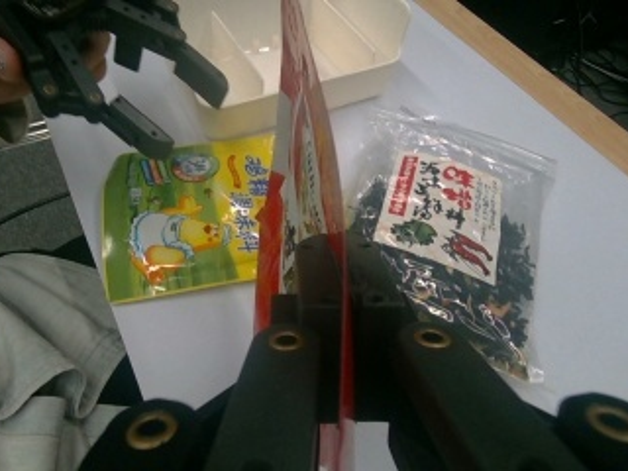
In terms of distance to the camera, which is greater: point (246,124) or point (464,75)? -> point (464,75)
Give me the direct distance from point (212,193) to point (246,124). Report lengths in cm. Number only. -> 9
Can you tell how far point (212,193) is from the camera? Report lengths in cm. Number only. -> 36
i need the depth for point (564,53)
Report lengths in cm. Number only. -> 175
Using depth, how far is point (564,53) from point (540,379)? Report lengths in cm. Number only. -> 186
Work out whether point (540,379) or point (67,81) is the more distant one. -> point (540,379)
